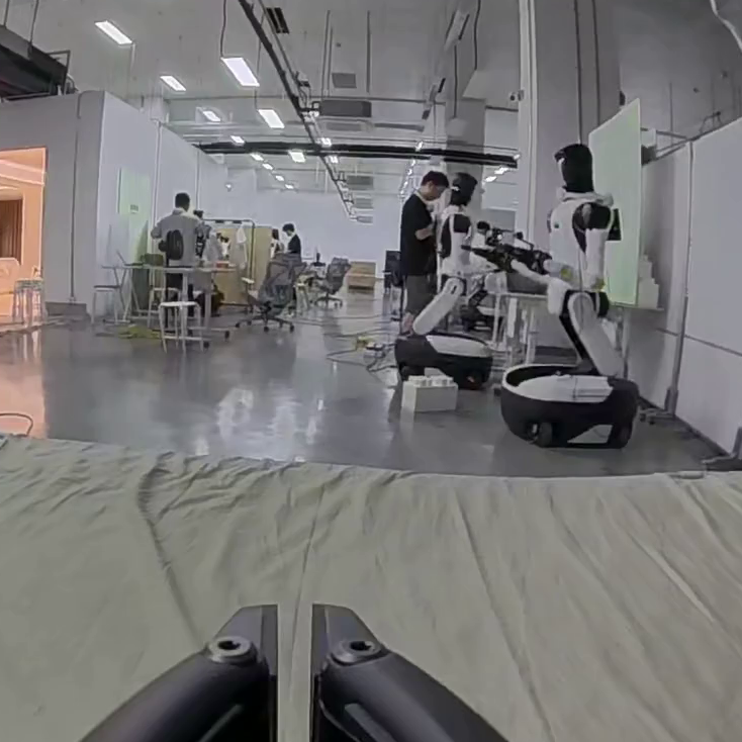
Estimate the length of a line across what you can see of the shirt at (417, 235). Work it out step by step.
Actual size ≈ 65.9 cm
Endpoints: (417, 195), (417, 275)
Apparent size = 275 - 195 = 80 px
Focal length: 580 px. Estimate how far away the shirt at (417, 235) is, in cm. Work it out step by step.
Distance = focal length · actual size / apparent size = 580 · 65.9 / 80 = 477.8 cm
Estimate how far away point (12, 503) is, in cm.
76.8
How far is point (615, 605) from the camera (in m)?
0.557
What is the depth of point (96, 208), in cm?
658.8
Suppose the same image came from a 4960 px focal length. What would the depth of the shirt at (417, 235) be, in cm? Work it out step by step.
Distance = focal length · actual size / apparent size = 4960 · 65.9 / 80 = 4085.8 cm
